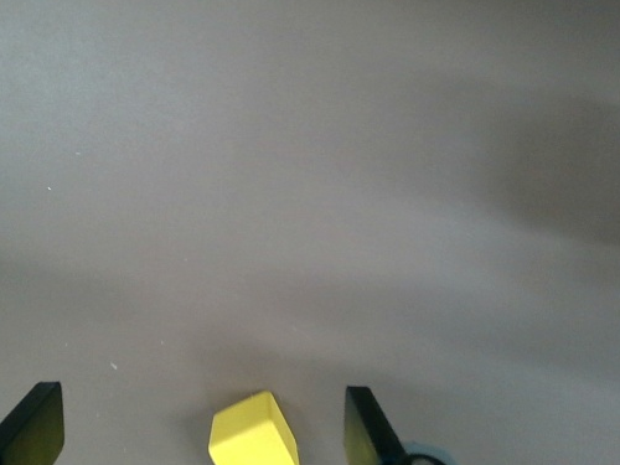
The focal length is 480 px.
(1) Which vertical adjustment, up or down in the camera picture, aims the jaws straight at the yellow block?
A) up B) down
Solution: B
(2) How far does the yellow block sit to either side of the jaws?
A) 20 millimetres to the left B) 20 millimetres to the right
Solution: B
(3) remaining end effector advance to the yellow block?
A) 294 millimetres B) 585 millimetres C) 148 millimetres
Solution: C
